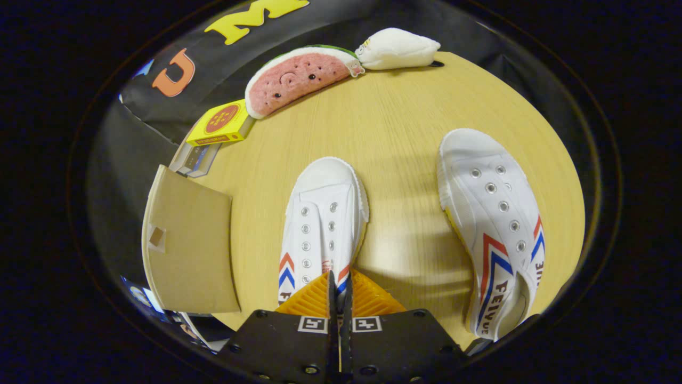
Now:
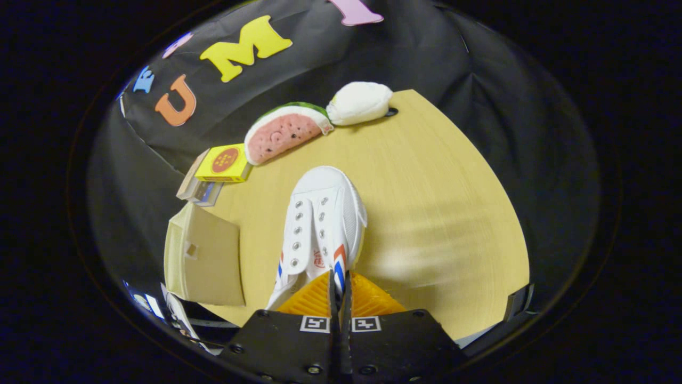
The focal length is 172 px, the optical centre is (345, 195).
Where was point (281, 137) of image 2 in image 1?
[294, 78]
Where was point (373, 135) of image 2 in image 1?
[421, 81]
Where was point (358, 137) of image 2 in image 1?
[397, 85]
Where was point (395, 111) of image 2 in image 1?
[441, 64]
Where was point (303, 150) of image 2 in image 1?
[324, 96]
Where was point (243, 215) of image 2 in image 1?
[238, 183]
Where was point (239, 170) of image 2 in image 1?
[237, 125]
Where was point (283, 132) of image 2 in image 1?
[297, 72]
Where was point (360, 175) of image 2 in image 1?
[418, 120]
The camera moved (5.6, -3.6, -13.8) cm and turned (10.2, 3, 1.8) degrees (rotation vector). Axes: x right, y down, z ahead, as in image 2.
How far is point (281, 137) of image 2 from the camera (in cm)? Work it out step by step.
Match in image 1: (294, 78)
Lens distortion: too large to triangulate
Depth ~ 44.8 cm
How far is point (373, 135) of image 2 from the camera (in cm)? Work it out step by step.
Match in image 1: (421, 81)
Lens distortion: too large to triangulate
Depth ~ 42.9 cm
